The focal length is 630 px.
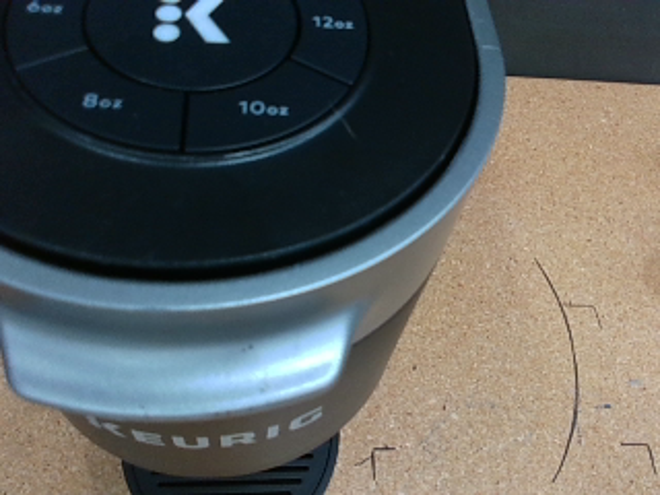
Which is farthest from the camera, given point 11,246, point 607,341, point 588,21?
point 588,21

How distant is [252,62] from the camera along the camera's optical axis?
112mm

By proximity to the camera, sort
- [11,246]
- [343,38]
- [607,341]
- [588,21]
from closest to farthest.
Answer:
[11,246], [343,38], [607,341], [588,21]

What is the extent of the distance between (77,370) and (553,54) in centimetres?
54.5

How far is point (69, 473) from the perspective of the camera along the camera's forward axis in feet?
1.174

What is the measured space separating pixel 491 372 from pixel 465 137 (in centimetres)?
33.4

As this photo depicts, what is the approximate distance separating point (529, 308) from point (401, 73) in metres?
0.364

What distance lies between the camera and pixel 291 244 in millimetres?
95

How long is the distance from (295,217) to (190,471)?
0.104 m

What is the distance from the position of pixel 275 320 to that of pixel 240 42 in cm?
5.2

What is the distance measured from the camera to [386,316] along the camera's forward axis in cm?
12.7

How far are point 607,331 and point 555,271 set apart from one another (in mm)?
55

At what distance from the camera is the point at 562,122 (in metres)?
0.551

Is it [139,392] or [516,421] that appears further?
[516,421]

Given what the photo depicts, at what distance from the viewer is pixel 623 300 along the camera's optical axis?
464 mm

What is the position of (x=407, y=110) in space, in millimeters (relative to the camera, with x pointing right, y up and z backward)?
(12, 24, -112)

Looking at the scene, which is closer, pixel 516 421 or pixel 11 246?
pixel 11 246

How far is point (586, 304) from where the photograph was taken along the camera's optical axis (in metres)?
0.458

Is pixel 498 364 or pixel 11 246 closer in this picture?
pixel 11 246

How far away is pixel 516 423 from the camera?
1.329ft

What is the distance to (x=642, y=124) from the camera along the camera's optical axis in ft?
1.841

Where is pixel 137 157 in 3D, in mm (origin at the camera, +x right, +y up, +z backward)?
(-32, 14, -99)

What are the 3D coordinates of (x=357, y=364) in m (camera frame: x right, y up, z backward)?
(0.004, -0.027, -0.145)
